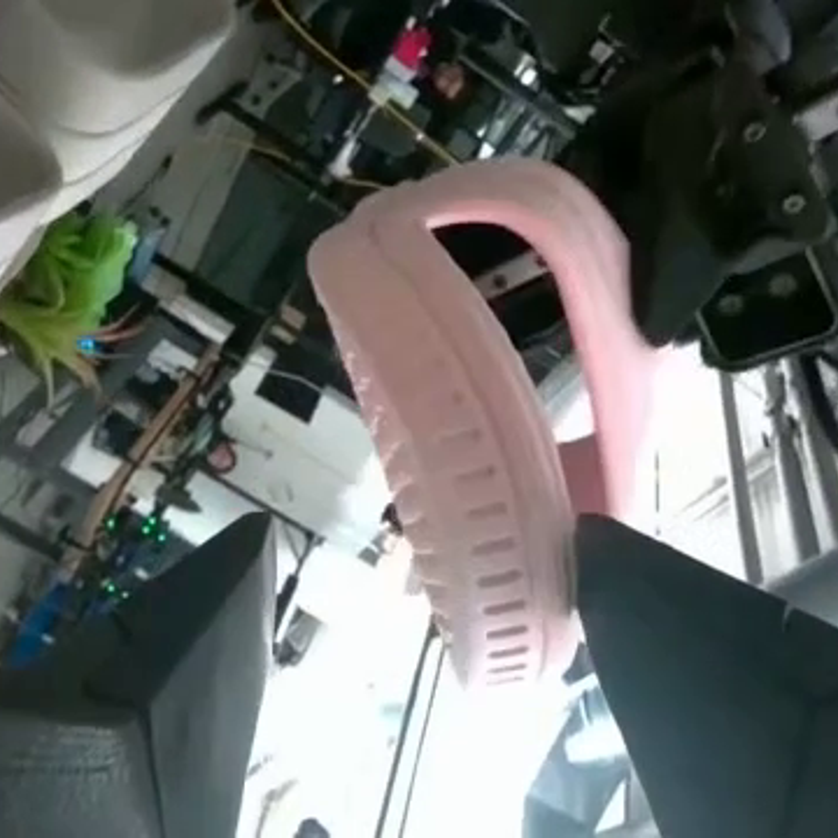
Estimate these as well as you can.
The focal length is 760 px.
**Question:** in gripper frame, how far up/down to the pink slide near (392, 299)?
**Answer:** 3.0 cm up

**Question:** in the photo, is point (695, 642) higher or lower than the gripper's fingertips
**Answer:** lower

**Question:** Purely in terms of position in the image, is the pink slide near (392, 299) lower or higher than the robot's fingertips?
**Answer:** higher

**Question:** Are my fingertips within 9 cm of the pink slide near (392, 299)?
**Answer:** yes

